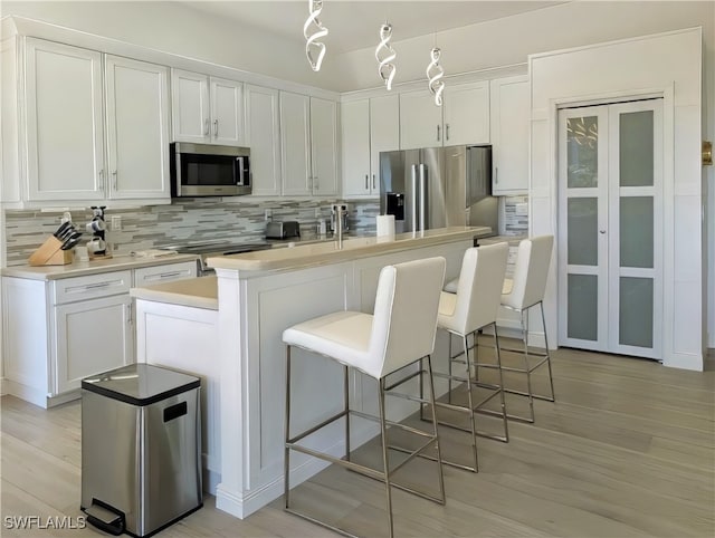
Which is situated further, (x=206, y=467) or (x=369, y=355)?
(x=206, y=467)

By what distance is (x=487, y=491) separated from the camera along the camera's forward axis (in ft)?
8.38

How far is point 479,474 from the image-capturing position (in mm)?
2711

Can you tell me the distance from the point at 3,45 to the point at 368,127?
3442 mm

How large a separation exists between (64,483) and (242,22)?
4203 millimetres

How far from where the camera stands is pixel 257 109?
207 inches

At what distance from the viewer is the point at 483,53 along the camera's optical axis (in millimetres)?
5594

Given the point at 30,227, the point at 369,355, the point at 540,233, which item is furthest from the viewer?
the point at 540,233

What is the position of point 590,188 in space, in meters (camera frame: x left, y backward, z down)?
(-1.87, -4.68, -0.65)

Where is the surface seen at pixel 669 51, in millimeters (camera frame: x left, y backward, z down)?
(-2242, -4176, -1561)

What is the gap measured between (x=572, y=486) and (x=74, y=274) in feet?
10.0

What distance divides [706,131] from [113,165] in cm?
458

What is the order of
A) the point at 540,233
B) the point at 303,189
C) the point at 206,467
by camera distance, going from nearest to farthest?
the point at 206,467 → the point at 540,233 → the point at 303,189

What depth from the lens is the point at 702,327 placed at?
4.27 metres

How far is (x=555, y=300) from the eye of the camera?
4.80 m

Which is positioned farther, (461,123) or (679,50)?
(461,123)

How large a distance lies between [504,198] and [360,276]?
319cm

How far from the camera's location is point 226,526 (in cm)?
229

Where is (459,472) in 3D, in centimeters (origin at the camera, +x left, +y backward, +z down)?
(-48, -274, 96)

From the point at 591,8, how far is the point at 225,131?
3285mm

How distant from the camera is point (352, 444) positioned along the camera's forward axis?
2.96 m

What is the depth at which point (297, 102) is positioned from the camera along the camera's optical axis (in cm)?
571

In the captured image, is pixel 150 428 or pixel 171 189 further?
pixel 171 189
